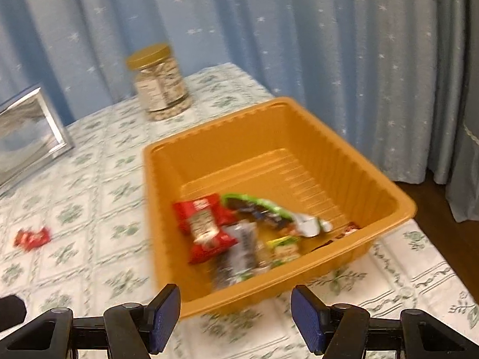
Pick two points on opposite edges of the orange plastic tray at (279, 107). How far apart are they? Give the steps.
Real size ≈ 21.5 cm
Edges: (150, 245), (366, 159)
Apparent size = sqrt((366 - 150)^2 + (245 - 159)^2) = 232 px
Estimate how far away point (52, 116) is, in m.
0.585
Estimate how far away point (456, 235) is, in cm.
111.4
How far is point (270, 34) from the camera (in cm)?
86.3
